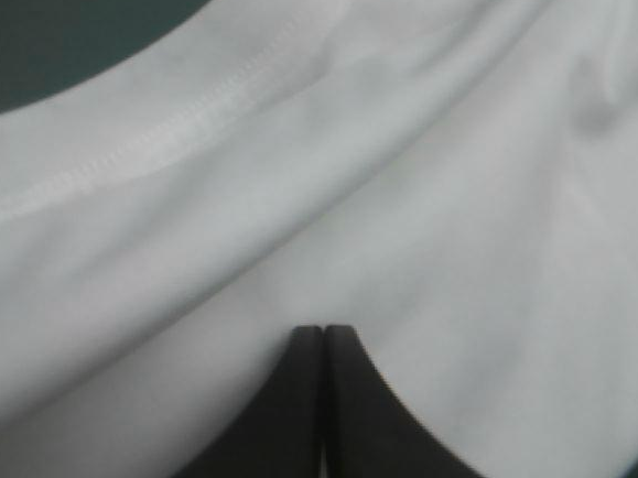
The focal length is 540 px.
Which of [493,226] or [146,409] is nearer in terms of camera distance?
[146,409]

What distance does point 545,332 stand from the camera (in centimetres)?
15.6

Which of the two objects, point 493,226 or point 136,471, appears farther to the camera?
point 493,226

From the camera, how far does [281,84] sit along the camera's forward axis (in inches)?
5.73

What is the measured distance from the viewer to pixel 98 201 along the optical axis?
0.383 feet

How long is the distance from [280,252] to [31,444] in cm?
6.4

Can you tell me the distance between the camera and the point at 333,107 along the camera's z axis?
144mm

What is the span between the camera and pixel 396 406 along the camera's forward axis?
0.085 metres

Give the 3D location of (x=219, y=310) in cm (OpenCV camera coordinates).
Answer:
(-2.3, 1.6, 12.5)

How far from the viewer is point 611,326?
6.48 inches

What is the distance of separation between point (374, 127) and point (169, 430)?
88 millimetres

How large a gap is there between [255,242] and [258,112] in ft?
0.118

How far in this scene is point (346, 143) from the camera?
140 mm

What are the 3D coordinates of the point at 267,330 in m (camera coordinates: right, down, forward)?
(-0.012, 0.021, 0.128)

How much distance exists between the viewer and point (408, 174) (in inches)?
6.05

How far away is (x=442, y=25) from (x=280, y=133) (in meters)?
0.072

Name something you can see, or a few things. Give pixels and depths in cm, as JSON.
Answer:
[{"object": "stitched hem", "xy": [141, 150], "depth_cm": 12.5}]
